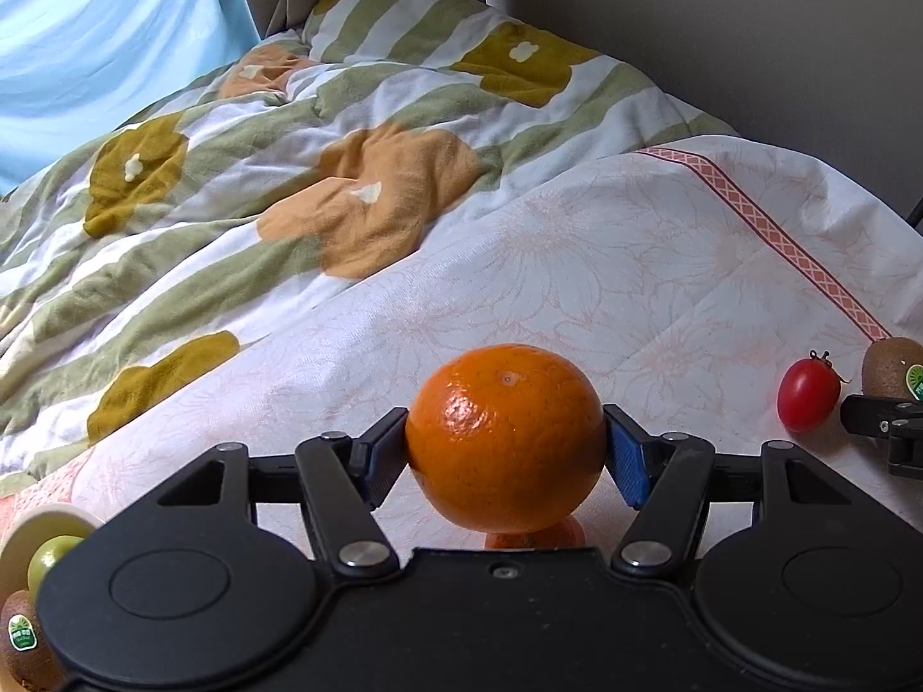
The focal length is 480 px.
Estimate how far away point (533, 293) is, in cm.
24.7
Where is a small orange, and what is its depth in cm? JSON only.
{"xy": [504, 425], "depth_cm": 11.6}
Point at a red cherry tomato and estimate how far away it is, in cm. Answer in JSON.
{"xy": [809, 388], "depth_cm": 18.1}
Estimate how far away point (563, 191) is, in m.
0.292
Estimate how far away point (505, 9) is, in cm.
111.7
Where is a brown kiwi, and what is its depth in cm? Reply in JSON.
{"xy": [898, 368], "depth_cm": 16.9}
